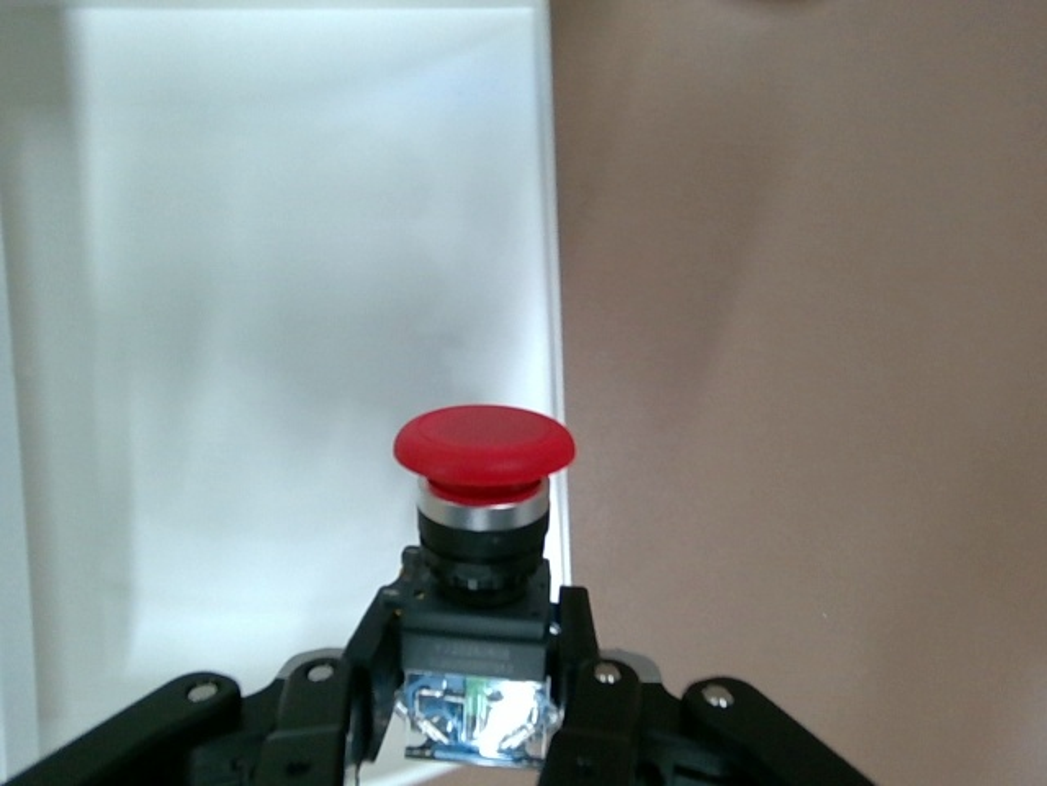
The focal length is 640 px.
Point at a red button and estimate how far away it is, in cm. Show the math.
Pixel: (481, 454)
Edges: (396, 455), (573, 455)
Apparent span = 573 − 396 = 177 px
Real span ≈ 3.8 cm
Distance from the camera = focal length × real span ÷ apparent span = 640 × 3.8 ÷ 177 = 13.7 cm
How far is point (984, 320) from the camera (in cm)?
39.9
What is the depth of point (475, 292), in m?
0.34
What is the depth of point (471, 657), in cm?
13.4
